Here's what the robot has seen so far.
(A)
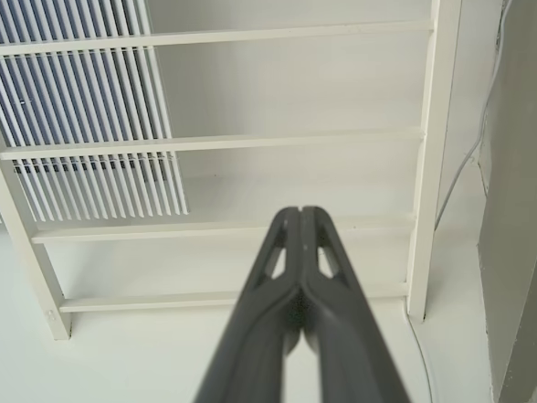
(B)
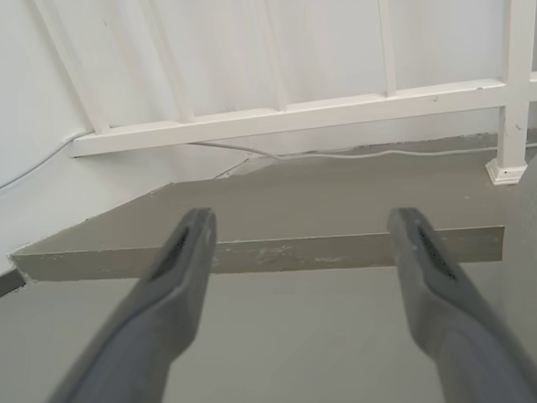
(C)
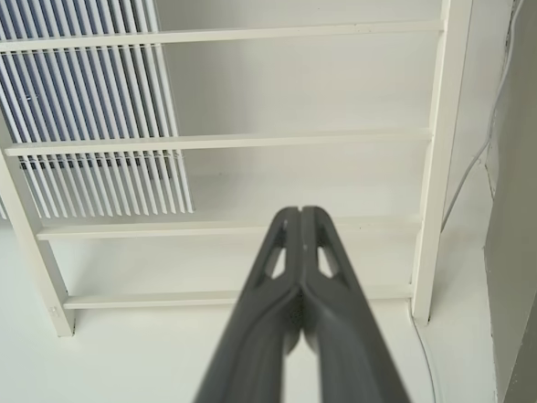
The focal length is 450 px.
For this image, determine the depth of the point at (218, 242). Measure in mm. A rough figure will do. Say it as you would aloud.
one thousand one hundred fourteen millimetres
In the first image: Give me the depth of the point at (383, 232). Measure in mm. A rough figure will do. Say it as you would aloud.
one thousand eighty-six millimetres
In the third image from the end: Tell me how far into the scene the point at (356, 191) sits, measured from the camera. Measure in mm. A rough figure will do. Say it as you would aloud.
one thousand one hundred twenty-nine millimetres
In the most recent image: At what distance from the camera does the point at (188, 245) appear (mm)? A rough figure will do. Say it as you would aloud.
one thousand one hundred seventeen millimetres
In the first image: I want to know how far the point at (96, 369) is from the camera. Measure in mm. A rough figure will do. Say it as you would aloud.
one thousand seventy-seven millimetres
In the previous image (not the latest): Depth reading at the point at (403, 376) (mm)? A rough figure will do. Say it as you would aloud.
six hundred one millimetres
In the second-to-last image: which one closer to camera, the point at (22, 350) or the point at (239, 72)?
the point at (22, 350)
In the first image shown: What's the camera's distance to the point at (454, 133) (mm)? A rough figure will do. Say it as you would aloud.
one thousand fifteen millimetres
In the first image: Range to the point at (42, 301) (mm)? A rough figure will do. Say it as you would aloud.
one thousand fifty-one millimetres
